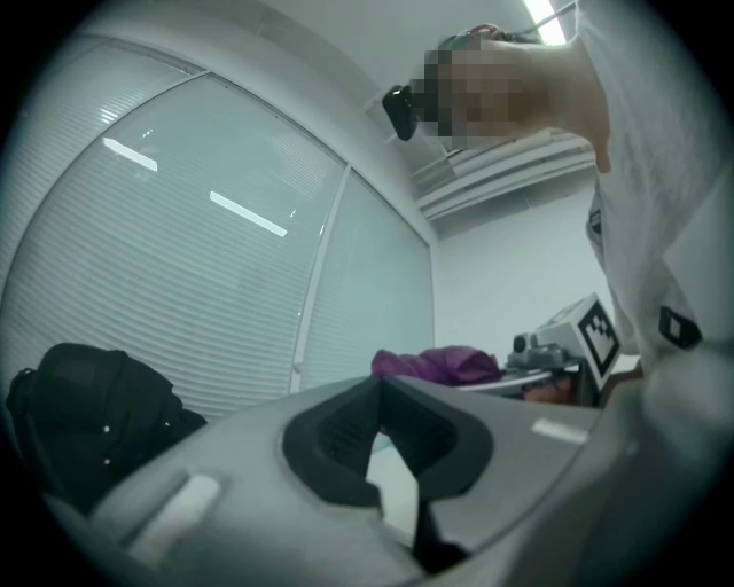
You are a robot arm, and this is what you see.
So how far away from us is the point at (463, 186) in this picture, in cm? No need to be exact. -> 144cm.
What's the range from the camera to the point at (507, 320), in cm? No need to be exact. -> 118cm.
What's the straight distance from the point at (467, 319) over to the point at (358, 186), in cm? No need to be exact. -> 137cm.
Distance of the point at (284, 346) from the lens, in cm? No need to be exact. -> 56cm.
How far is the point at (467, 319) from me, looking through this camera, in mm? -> 1390mm.
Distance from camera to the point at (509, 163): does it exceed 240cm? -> No.
